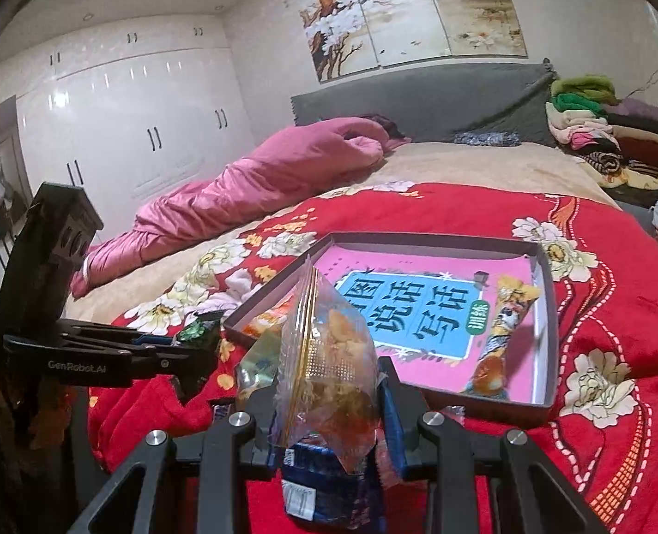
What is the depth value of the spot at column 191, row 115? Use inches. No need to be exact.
Around 87 inches
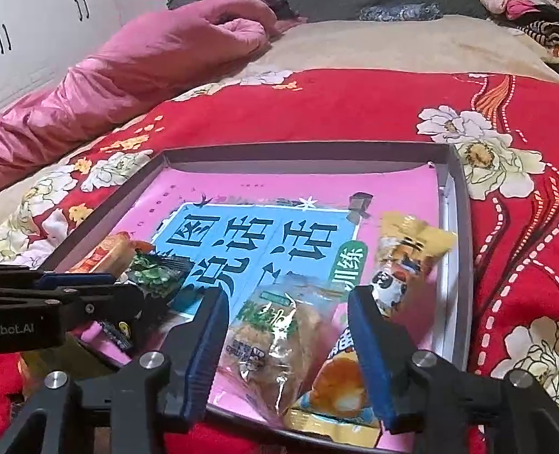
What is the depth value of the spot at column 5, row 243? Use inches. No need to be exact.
Around 14 inches
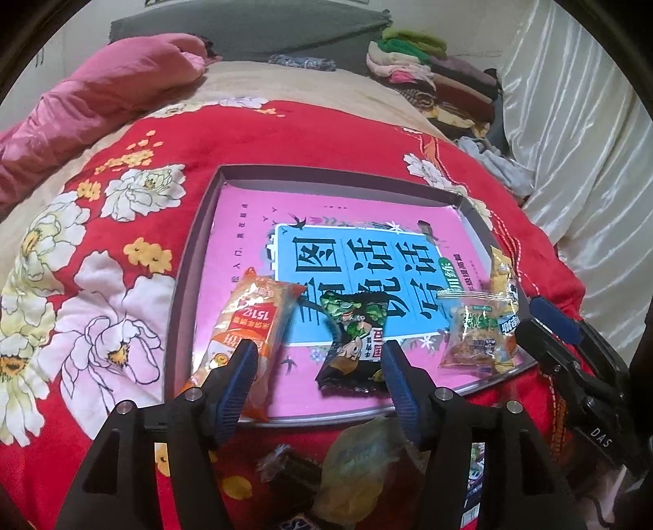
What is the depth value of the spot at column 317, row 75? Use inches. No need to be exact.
Around 37 inches
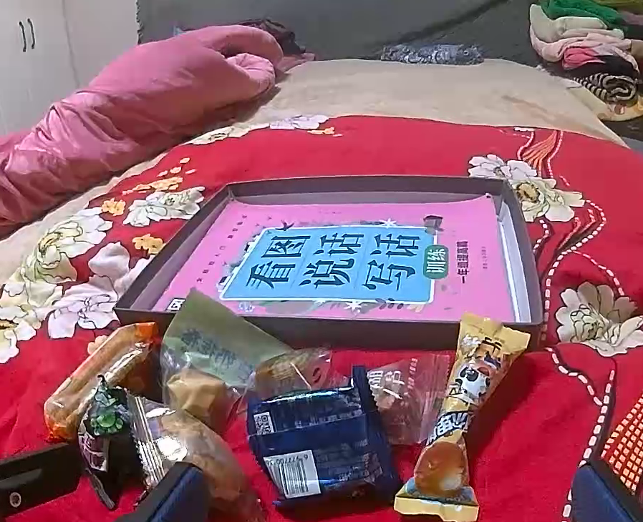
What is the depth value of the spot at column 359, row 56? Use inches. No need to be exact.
Around 78 inches
